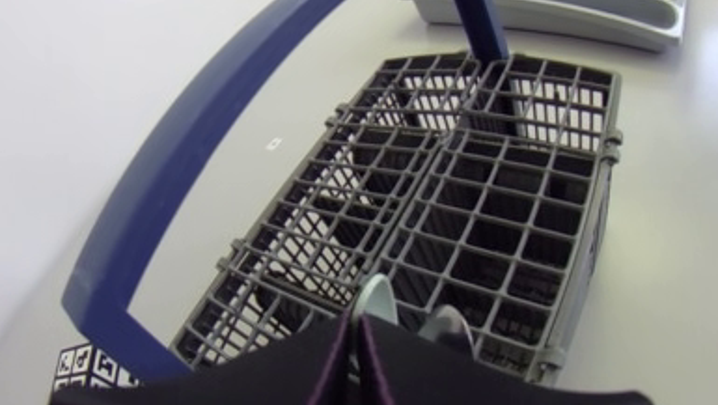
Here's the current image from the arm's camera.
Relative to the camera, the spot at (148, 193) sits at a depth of 7.5 cm.
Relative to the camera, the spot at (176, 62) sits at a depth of 63.1 cm.
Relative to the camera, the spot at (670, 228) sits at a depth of 23.3 cm.
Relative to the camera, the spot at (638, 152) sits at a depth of 28.2 cm.
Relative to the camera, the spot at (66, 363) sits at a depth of 28.6 cm.
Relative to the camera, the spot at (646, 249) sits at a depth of 23.2 cm.
